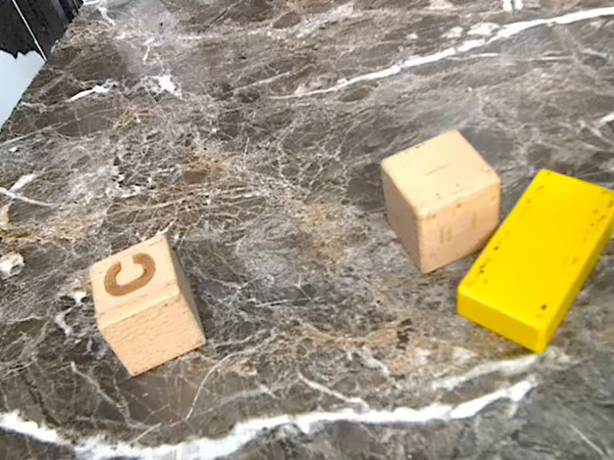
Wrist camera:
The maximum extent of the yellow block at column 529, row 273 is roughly 0.059 metres.
